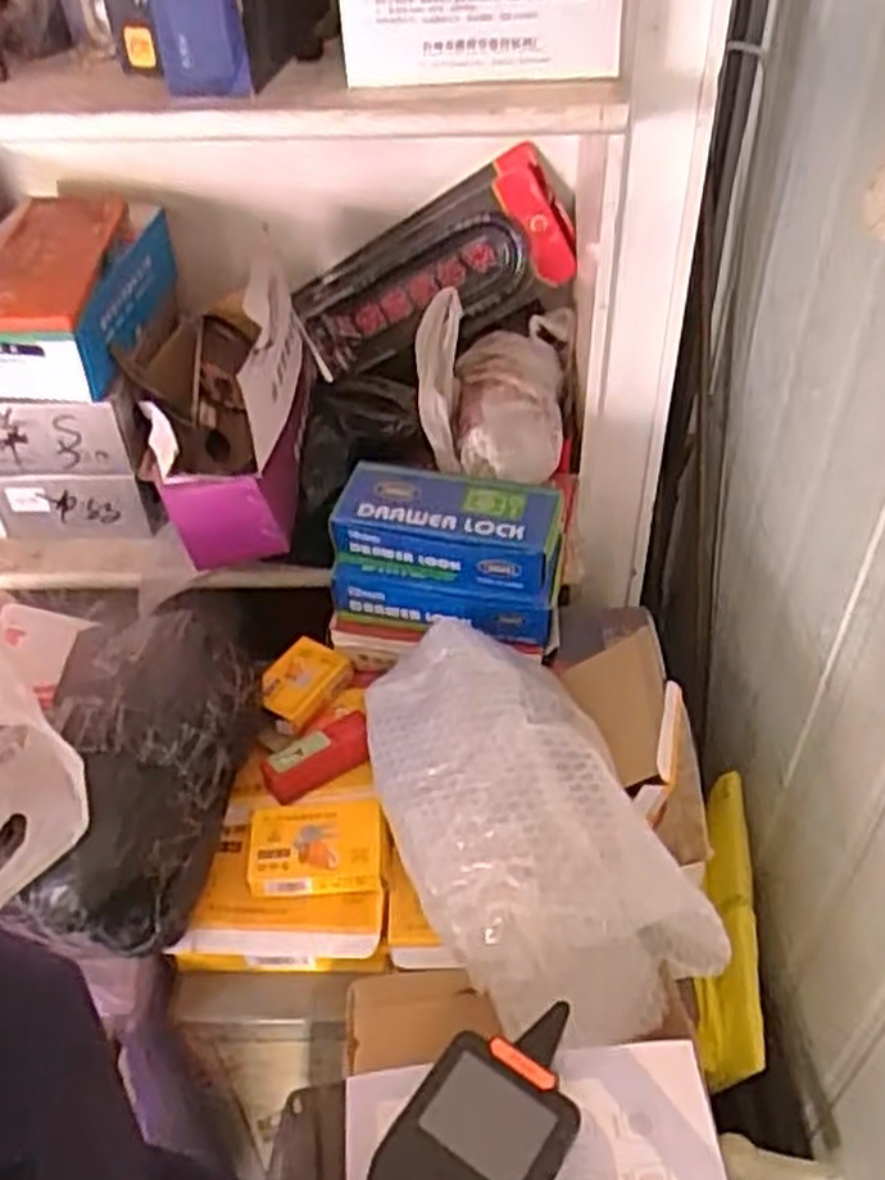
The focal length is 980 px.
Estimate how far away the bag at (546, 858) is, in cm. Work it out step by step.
Edges: (402, 656), (648, 1036)
Physical span ≈ 29.8 cm
Span in the image = √((648 − 402)² + (1036 − 656)²) = 453 px
Depth = focal length × physical span / span in the image = 980 × 29.8 / 453 = 64.5 cm
